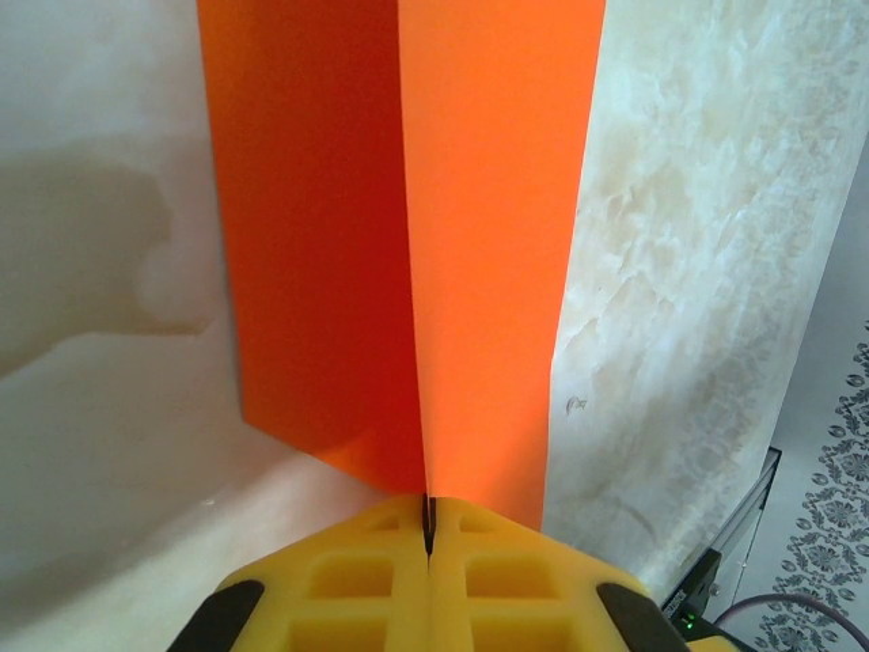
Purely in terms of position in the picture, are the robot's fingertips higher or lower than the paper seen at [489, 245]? lower
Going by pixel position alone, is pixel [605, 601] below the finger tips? yes
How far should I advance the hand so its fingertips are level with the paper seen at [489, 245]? 4.6 cm
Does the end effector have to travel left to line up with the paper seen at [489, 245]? no
